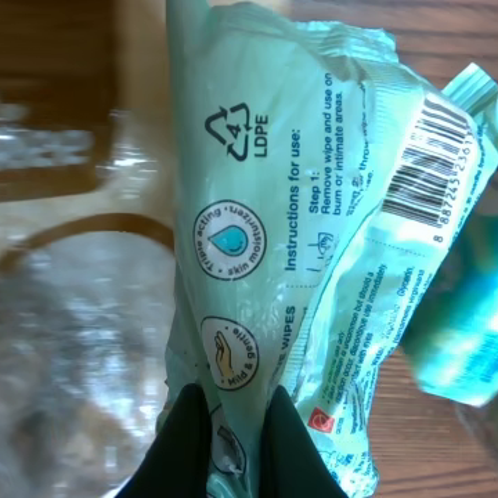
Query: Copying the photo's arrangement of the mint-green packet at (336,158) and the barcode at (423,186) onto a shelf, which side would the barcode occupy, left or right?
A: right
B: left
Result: A
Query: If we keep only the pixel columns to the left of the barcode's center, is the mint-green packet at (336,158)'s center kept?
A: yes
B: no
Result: A
